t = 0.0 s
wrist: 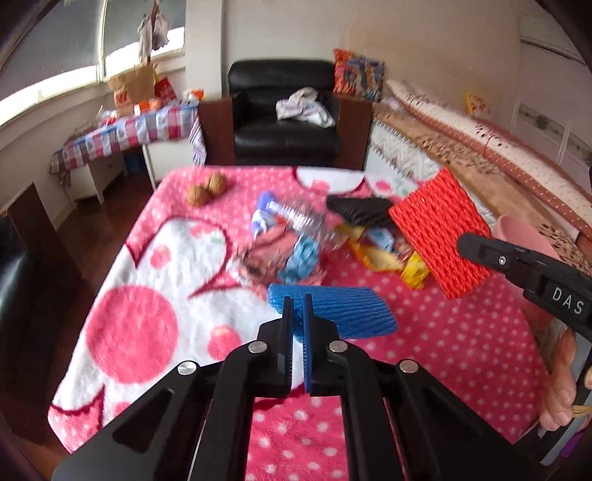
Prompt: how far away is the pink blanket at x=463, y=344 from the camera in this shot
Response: About 16.2cm

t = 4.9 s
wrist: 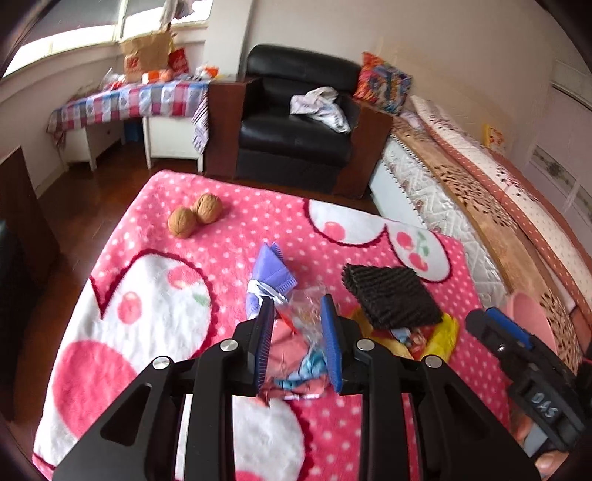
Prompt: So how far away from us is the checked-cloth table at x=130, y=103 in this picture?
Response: About 78.7cm

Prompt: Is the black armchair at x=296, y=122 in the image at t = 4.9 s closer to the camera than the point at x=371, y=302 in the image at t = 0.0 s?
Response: No

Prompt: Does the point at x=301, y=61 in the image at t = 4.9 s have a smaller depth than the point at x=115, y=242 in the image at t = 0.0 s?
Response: No

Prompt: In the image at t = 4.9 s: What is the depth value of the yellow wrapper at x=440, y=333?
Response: About 19.0cm

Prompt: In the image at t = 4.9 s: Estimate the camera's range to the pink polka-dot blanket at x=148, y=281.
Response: About 18.5cm

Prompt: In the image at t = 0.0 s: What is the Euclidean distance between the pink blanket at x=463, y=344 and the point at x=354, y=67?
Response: About 165.8cm

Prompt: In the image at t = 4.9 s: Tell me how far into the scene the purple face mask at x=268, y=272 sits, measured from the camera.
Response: About 19.1cm

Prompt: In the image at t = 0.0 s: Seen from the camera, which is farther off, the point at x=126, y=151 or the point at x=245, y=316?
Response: The point at x=126, y=151

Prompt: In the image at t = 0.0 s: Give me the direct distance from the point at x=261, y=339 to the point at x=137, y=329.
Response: About 15.6cm

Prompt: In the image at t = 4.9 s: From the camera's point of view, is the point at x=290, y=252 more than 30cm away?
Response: No

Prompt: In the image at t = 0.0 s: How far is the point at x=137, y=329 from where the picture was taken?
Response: About 16.2cm

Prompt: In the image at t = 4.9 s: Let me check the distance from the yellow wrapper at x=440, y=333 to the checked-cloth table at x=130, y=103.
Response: About 145.4cm

